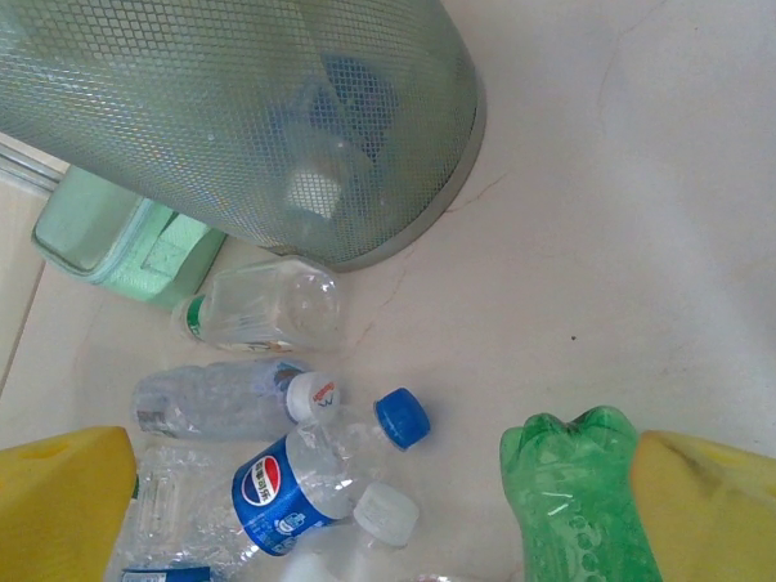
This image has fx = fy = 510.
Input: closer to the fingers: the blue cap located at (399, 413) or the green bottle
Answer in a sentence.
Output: Of the blue cap located at (399, 413) and the green bottle, the manipulator's fingertips sit nearer to the green bottle.
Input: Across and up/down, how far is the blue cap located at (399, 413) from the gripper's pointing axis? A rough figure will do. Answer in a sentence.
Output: Aligning the claw with the blue cap located at (399, 413) in the gripper's own frame takes 1 cm right and 12 cm down.
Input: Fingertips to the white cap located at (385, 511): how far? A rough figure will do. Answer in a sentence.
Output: The distance separating the white cap located at (385, 511) from the fingertips is 18 cm.
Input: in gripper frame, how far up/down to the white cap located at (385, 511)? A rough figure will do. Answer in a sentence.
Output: The up/down move of the end effector in its own frame that lines it up with the white cap located at (385, 511) is 15 cm down.
